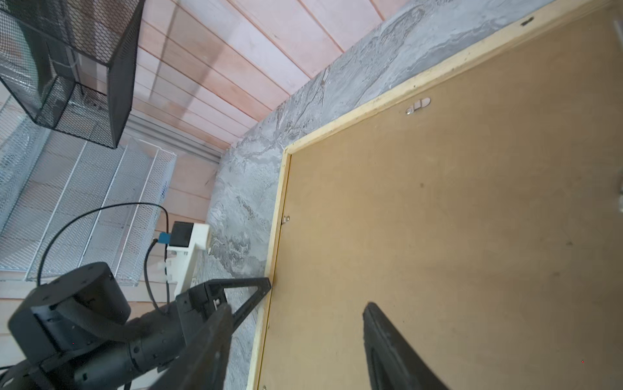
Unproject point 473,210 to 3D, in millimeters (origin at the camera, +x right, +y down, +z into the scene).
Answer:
(126, 13, 154)

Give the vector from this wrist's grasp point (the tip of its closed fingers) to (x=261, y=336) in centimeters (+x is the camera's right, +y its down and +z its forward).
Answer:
(-4.6, 13.1, 19.5)

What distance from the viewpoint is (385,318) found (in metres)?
0.079

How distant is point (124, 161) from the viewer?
613 mm

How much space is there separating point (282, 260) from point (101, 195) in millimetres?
571

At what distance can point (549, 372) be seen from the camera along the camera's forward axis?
0.366ft

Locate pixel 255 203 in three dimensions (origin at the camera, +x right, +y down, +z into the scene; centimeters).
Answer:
(-8.3, 2.4, 44.0)

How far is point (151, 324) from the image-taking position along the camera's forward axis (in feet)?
0.782

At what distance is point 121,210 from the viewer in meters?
0.597

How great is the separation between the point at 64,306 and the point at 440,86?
38.4cm

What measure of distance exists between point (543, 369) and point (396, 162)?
15.3 centimetres

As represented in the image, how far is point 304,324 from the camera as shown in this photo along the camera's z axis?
0.805 feet

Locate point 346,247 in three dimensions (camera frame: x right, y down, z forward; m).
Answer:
(0.052, 0.056, 0.231)

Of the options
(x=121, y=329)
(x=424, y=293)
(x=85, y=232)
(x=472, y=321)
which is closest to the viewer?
(x=472, y=321)

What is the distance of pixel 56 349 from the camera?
19.8cm

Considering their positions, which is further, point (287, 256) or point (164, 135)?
point (164, 135)

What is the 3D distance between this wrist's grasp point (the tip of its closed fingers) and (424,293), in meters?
0.122

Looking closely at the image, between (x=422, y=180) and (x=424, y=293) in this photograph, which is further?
(x=422, y=180)

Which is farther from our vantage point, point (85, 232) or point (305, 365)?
point (85, 232)

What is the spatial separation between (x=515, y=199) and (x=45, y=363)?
395 millimetres

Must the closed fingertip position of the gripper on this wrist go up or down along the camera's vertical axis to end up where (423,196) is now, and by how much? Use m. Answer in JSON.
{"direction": "up", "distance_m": 0.047}

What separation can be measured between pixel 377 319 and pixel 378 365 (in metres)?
0.015

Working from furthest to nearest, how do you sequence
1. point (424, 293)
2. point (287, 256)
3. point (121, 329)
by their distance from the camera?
point (287, 256)
point (121, 329)
point (424, 293)

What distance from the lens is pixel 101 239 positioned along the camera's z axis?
0.563 m

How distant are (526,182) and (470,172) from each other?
0.030 metres

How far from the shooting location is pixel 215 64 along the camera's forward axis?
1.385 ft

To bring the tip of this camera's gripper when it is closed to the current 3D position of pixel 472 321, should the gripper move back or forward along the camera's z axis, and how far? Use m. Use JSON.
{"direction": "forward", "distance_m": 0.045}
